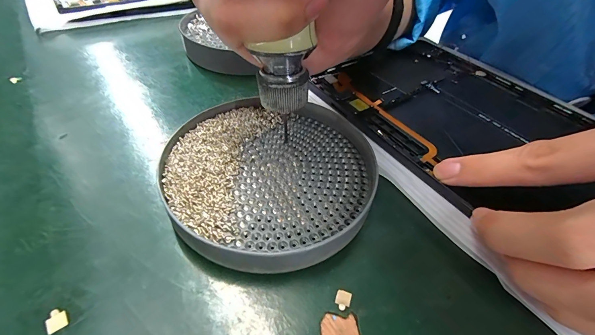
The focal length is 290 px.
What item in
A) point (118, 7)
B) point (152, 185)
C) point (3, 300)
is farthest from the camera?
point (118, 7)

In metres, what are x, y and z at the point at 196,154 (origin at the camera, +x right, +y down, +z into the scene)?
(-0.057, -0.007, 0.162)

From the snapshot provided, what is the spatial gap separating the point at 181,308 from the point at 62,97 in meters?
0.20

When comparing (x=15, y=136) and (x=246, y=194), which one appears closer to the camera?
(x=246, y=194)

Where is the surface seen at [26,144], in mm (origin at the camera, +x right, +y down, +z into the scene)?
(-168, -14, 180)

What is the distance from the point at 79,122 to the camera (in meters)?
0.20

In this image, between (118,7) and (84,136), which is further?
(118,7)

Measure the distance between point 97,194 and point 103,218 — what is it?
1.9 centimetres

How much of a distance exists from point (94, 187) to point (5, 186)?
0.148ft

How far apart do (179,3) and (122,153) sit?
0.25 m

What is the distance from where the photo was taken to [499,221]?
0.12 m

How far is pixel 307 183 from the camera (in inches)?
6.34

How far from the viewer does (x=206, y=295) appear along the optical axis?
125 millimetres

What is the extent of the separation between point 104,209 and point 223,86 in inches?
5.12

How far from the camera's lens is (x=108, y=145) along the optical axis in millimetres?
184

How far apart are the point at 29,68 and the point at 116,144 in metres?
0.14

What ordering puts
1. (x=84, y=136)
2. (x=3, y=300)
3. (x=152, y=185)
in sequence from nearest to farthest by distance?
(x=3, y=300)
(x=152, y=185)
(x=84, y=136)

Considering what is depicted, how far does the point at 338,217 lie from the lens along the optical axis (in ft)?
0.48

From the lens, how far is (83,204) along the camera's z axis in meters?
0.15

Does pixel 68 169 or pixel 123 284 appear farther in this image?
pixel 68 169

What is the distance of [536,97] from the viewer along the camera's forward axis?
0.24 meters

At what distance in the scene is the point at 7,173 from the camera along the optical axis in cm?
16.3

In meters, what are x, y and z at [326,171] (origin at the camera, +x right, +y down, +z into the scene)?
(0.017, 0.003, 0.168)
